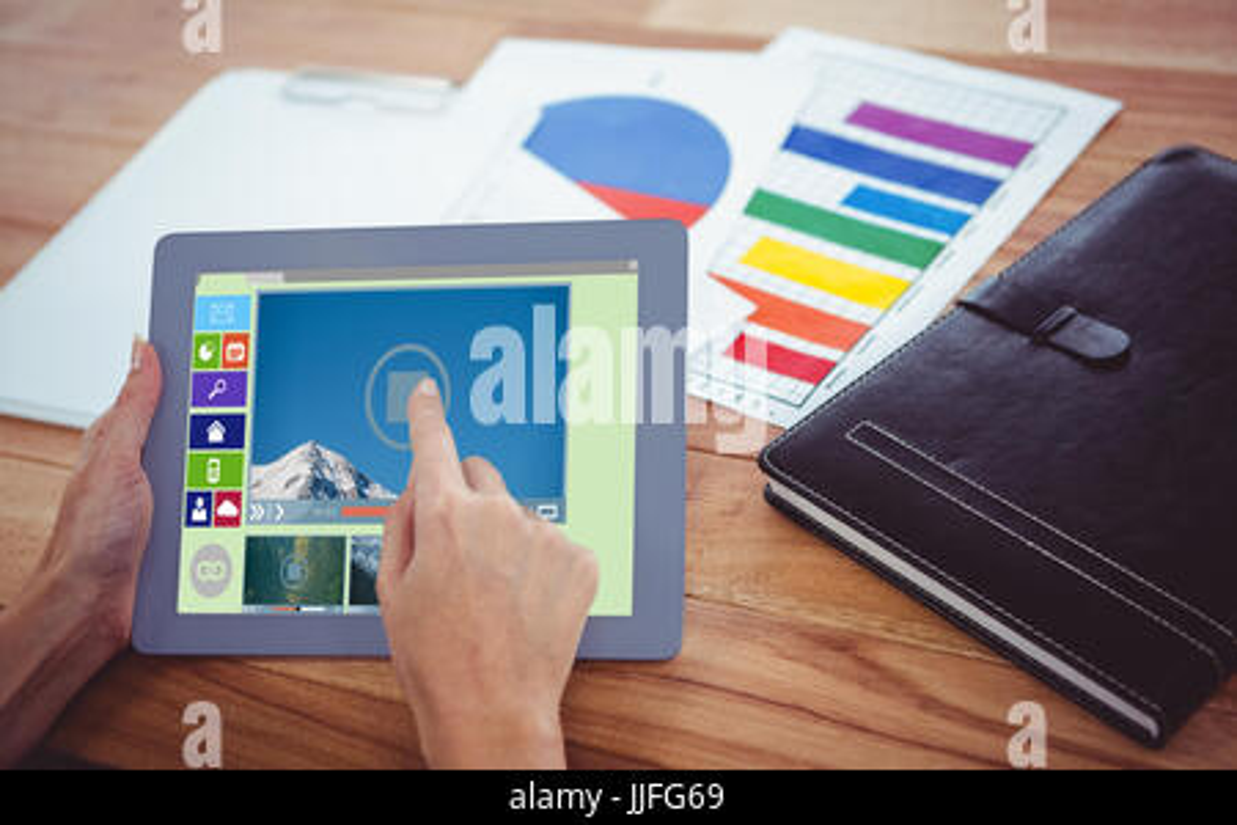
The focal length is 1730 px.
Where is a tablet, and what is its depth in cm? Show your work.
Position in the image: (339, 419)
Endpoints: (147, 468), (680, 364)
Size in the image = √((680 − 147)² + (468 − 364)²) = 543 px
Physical size ≈ 24.0 cm
Depth = focal length × physical size ÷ size in the image = 1730 × 24.0 ÷ 543 = 76.5 cm
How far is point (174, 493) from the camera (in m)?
0.766
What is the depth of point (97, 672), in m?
0.761
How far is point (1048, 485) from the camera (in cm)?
73.5
